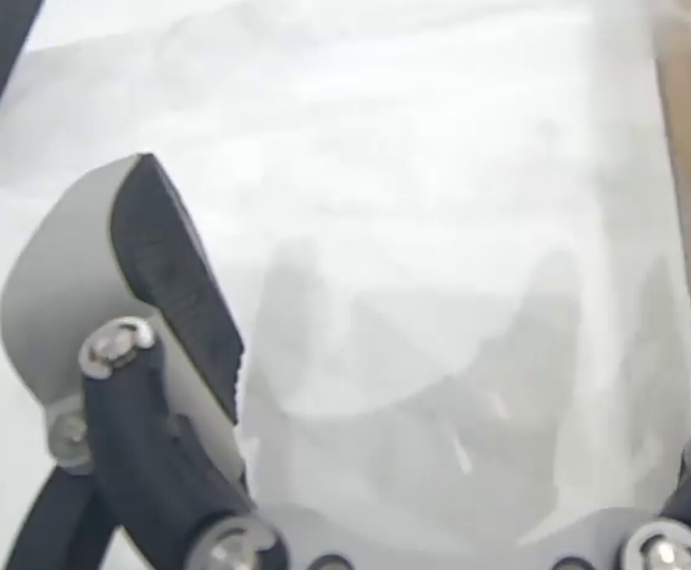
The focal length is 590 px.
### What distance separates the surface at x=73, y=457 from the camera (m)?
Somewhere near 0.088 m.

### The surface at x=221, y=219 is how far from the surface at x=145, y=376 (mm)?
Estimated: 107 mm.

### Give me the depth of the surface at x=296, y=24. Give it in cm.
Around 20.2 cm.

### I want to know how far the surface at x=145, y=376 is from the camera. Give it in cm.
Around 8.3 cm.

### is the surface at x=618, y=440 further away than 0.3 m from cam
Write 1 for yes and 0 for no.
0

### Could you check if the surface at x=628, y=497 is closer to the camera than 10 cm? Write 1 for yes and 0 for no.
0

